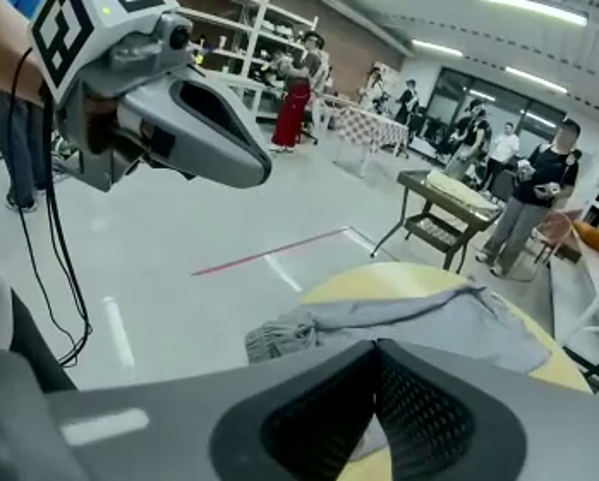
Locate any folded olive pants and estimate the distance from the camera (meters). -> I'd need a view that shows the folded olive pants, and this one doesn't.
